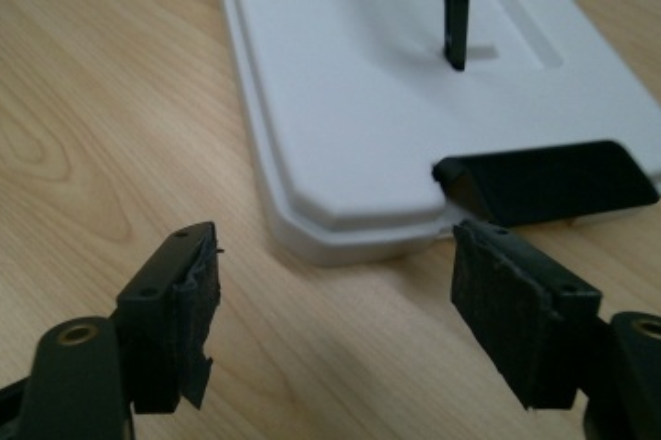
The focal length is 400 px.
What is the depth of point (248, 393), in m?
0.126
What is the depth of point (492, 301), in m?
0.081
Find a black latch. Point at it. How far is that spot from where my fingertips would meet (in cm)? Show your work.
Where the fingertips would meet: at (333, 243), depth ≈ 11.2 cm
Black latch: at (548, 180), depth ≈ 13.1 cm
Ahead = object depth − fingertip depth = 13.1 − 11.2 = 1.9 cm
Right of the fingertips ≈ 7.2 cm
Down from the fingertips ≈ -1.9 cm
Straight-line distance = √(ahead² + right² + down²) = √(1.9² + 7.2² + (-1.9)²) = 7.7 cm
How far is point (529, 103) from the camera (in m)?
0.165
